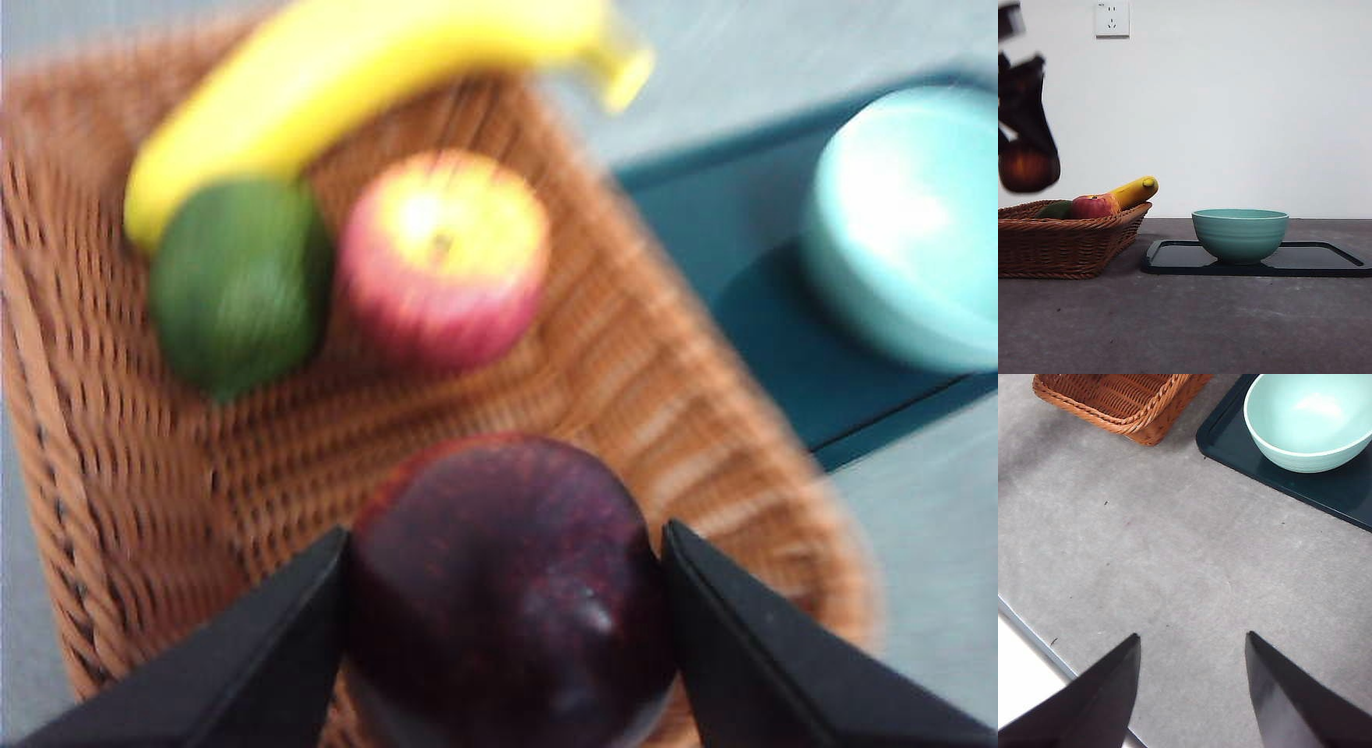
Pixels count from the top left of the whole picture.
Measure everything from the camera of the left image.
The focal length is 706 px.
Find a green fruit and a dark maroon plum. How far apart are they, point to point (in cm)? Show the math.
Green fruit: pixel (239, 281), depth ≈ 22.2 cm
Dark maroon plum: pixel (509, 600), depth ≈ 9.8 cm
Offset across the image ≈ 10.4 cm
Depth offset = 22.2 - 9.8 = 12.4 cm
Total distance = sqrt(offset across the image^2 + depth offset^2) = sqrt(10.4^2 + 12.4^2) = 16.2 cm
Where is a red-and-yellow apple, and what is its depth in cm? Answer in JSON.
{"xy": [444, 258], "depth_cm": 21.8}
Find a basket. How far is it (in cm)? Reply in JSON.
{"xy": [669, 407], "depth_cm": 23.3}
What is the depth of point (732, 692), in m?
0.090
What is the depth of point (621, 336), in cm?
24.5
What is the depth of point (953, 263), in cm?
32.4
